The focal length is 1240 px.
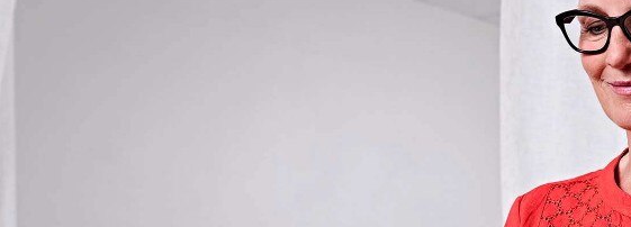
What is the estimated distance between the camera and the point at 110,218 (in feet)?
16.7

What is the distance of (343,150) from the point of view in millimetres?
6426

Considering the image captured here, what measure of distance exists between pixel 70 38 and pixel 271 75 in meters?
1.21

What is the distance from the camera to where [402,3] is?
679cm

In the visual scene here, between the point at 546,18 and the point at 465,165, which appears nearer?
the point at 546,18

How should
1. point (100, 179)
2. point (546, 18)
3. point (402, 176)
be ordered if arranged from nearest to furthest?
point (546, 18)
point (100, 179)
point (402, 176)

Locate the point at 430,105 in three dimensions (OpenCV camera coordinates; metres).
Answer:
(0.66, -0.05, 7.12)

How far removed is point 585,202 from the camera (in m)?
1.31

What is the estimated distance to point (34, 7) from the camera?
16.0 ft

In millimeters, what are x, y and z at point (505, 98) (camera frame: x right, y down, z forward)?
(408, -33, 2643)

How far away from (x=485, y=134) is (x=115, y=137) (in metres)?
3.08

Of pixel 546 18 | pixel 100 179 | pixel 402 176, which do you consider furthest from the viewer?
pixel 402 176

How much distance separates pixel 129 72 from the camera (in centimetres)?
525

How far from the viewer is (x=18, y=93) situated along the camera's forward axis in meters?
4.83

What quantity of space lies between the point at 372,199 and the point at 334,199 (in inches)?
14.8

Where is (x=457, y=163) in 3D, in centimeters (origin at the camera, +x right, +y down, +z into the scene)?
(85, 30, 738)

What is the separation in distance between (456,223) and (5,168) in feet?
12.5

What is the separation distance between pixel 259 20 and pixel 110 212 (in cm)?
129

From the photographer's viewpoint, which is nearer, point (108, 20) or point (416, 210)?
point (108, 20)

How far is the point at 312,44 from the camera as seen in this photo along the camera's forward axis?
6.22 m

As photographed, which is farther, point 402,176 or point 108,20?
point 402,176

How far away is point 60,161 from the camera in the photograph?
194 inches

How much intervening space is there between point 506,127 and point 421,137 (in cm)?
442
